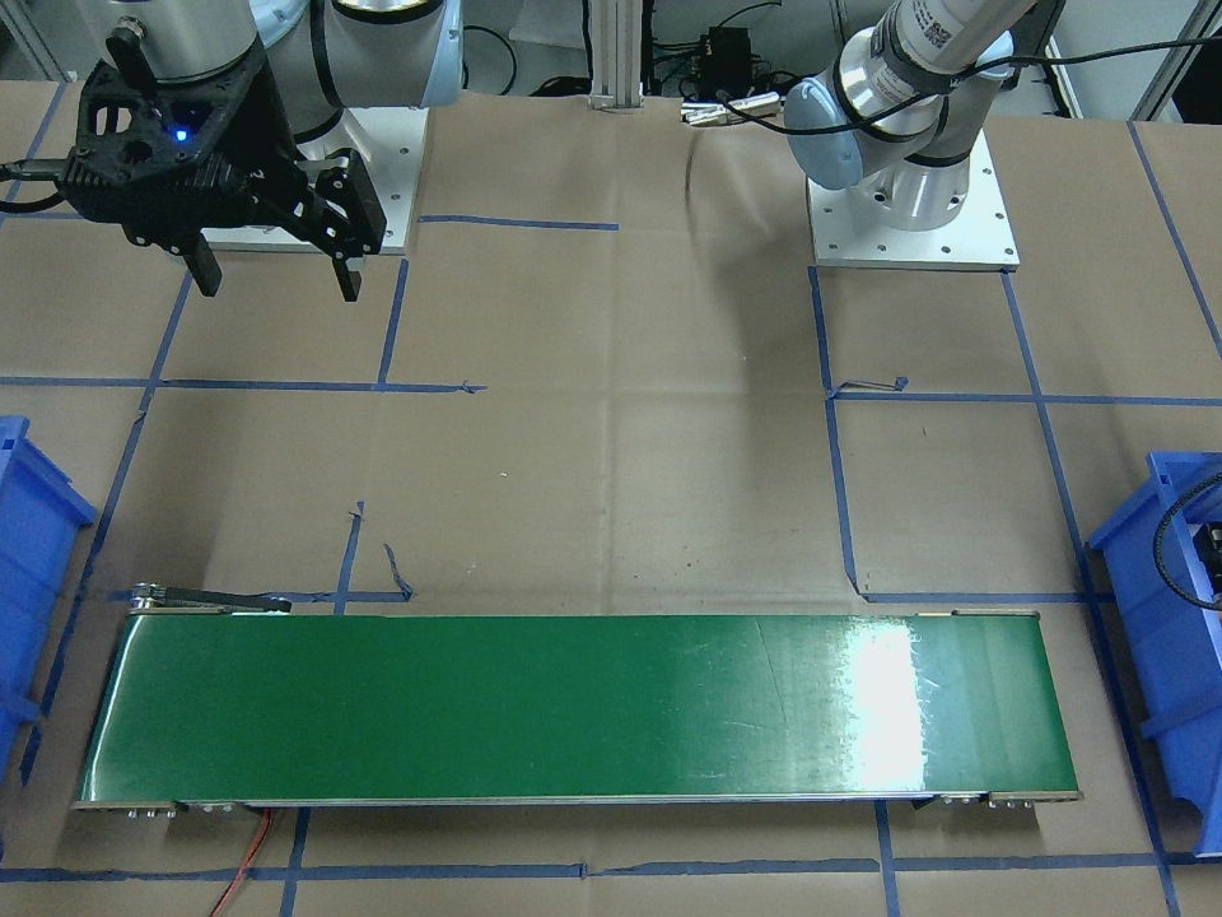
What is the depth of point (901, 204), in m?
1.07
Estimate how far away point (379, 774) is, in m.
0.70
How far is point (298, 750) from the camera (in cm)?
70.5
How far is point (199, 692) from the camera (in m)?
0.72
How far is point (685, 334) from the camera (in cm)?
102.3
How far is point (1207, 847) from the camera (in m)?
0.73
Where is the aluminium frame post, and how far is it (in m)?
(615, 26), 1.089 m
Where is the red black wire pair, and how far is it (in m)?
(267, 818), 0.736 m
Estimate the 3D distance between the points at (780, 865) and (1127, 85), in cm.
258.3
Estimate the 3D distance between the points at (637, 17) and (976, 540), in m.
0.73
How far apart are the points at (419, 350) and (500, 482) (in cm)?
19.7
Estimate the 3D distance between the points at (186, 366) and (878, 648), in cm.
78.1
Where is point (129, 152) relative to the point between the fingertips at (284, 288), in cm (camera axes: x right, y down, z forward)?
0.5, -2.9, -17.6
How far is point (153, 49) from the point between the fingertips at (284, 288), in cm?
19.4
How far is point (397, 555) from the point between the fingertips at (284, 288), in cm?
34.5
